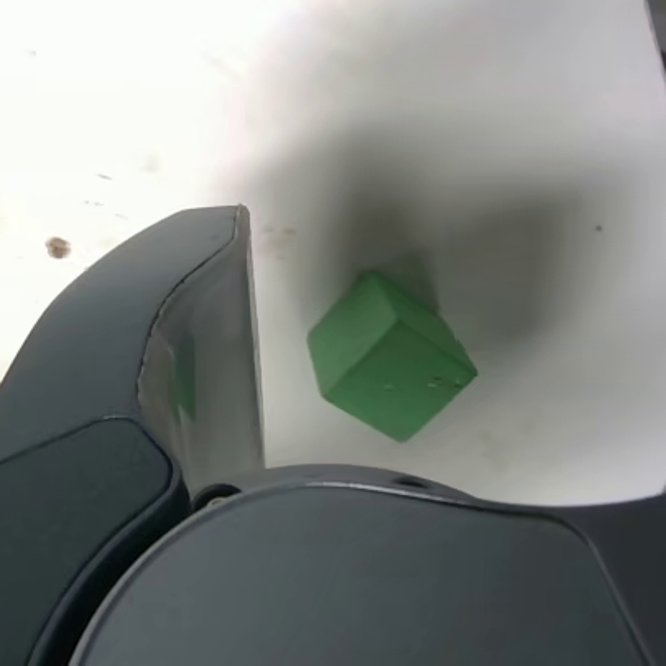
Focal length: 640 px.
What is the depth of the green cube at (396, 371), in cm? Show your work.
Physical size: about 5.3 cm
Edges: (331, 310), (438, 410)
Size in the image = sqrt((438 - 331)^2 + (410 - 310)^2) = 146 px
Depth = focal length * physical size / size in the image = 640 * 5.3 / 146 = 23.2 cm
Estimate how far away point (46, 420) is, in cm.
7.5
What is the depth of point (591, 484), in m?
0.31
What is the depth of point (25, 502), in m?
0.07
